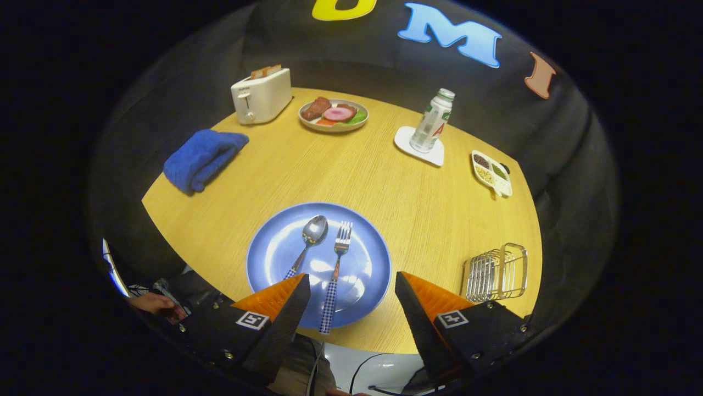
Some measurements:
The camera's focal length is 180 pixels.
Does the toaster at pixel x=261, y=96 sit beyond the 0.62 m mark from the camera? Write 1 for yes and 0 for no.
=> 0
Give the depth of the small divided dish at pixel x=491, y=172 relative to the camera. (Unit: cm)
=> It's roughly 42.1 cm from the lens.
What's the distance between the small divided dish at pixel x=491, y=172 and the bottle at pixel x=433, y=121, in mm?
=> Close to 277 mm.
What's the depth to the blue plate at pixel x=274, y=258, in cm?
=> Its depth is about 22.5 cm.
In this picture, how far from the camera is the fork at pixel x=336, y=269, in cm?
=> Approximately 23.1 cm.
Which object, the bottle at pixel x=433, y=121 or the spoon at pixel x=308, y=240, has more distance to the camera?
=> It would be the bottle.
